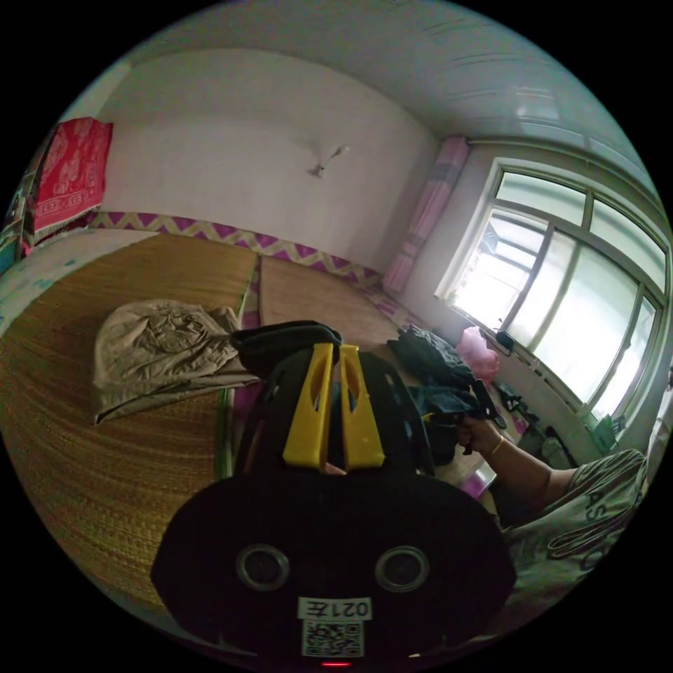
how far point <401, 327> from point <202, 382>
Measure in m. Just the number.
1.37

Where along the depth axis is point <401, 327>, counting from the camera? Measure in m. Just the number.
1.48

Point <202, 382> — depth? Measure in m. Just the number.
0.39

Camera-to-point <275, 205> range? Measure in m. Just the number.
1.57

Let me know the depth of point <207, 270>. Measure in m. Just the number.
0.96

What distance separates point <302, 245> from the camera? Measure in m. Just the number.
1.91

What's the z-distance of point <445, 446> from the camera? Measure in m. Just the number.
0.54

